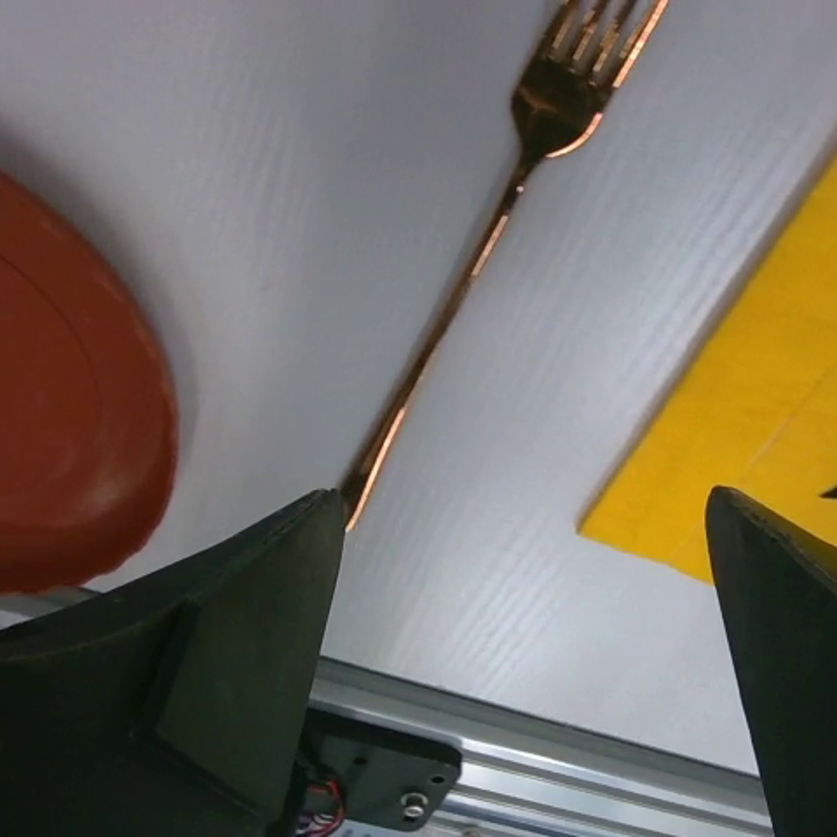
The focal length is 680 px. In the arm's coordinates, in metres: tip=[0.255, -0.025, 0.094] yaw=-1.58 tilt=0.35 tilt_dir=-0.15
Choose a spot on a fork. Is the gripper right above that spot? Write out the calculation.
Fork: at (585, 56)
Going straight down, the gripper lands at: (512, 353)
Error right in the picture ~ 0.019 m
Error up in the picture ~ 0.084 m
Picture right, in the arm's axes = (cos(yaw), sin(yaw)) = (cos(-1.58), sin(-1.58)) = (-0.009, -1.000)
Picture up, in the arm's axes = (-sin(yaw), cos(yaw)) = (1.000, -0.009)
Move = error right * picture right + error up * picture up = 0.019 * (-0.009, -1.000) + 0.084 * (1.000, -0.009) = (0.084, -0.020) m
Goal = tip + move = (0.255, -0.025) + (0.084, -0.020) = (0.339, -0.045) m
Length of the move = sqrt(0.084**2 + (-0.020)**2) = 0.086 m
Lined up (within 0.02 m)? 0.086 >= 0.02, so no
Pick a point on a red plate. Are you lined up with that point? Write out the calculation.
Red plate: at (61, 387)
Going straight down, the gripper lands at: (512, 353)
Error right in the picture ~ -0.148 m
Error up in the picture ~ -0.009 m
Picture right, in the arm's axes = (cos(yaw), sin(yaw)) = (cos(-1.58), sin(-1.58)) = (-0.009, -1.000)
Picture up, in the arm's axes = (-sin(yaw), cos(yaw)) = (1.000, -0.009)
Move = error right * picture right + error up * picture up = -0.148 * (-0.009, -1.000) + (-0.009) * (1.000, -0.009) = (-0.008, 0.148) m
Goal = tip + move = (0.255, -0.025) + (-0.008, 0.148) = (0.247, 0.123) m
Length of the move = sqrt((-0.008)**2 + 0.148**2) = 0.148 m
Lined up (within 0.02 m)? 0.148 >= 0.02, so no
